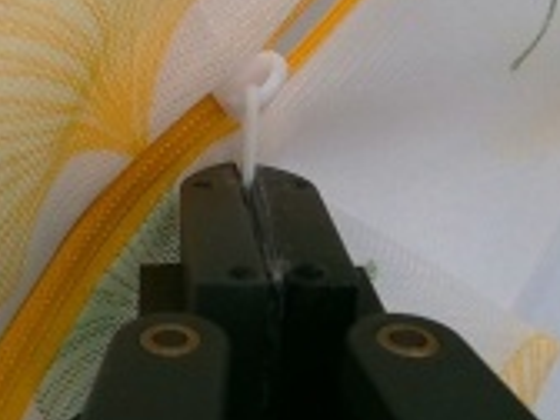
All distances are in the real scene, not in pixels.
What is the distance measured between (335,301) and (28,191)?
0.164ft

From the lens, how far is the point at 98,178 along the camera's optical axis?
0.115m

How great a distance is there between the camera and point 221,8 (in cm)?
13.3

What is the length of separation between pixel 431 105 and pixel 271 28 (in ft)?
0.170

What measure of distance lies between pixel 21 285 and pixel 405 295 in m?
0.088

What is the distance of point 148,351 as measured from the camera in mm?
71

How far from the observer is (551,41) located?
0.658 ft

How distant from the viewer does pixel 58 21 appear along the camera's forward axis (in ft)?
0.383

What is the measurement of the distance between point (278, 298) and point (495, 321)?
0.351ft

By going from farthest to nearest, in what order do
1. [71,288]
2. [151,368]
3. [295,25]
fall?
[295,25] > [71,288] > [151,368]

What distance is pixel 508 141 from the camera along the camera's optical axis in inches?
7.47

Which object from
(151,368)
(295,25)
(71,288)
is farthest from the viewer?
(295,25)

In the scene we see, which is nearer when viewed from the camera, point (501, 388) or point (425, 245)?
point (501, 388)

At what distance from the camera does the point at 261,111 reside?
13.3cm

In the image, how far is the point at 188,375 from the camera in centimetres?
6.8

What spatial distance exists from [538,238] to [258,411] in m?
0.126

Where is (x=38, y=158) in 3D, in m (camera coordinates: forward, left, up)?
(0.105, 0.036, 0.008)

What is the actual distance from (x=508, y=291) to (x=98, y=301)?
0.109 meters

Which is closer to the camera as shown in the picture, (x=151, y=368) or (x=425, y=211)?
(x=151, y=368)

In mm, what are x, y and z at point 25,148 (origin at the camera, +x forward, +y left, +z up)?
(103, 38, 9)

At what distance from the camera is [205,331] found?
0.245ft

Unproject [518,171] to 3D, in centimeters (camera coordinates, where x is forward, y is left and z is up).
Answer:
(19.1, -5.8, 0.9)

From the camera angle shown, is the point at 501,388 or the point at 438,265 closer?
the point at 501,388
